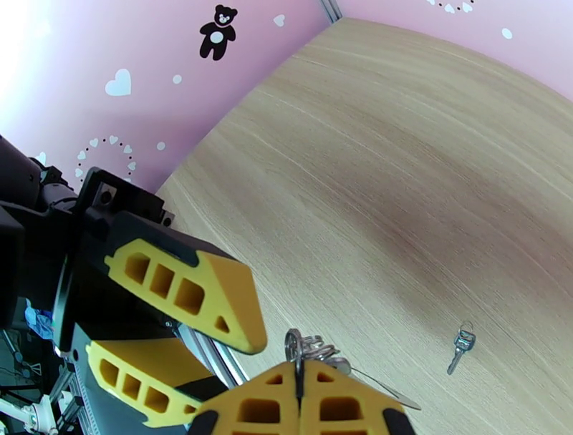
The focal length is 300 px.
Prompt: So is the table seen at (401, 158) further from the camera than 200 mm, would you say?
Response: Yep.

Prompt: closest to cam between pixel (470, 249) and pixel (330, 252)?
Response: Pixel (470, 249).

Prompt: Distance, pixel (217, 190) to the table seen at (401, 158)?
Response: 341 mm.

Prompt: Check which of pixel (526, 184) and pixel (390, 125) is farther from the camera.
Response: Pixel (390, 125).

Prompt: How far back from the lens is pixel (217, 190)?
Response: 564 mm.

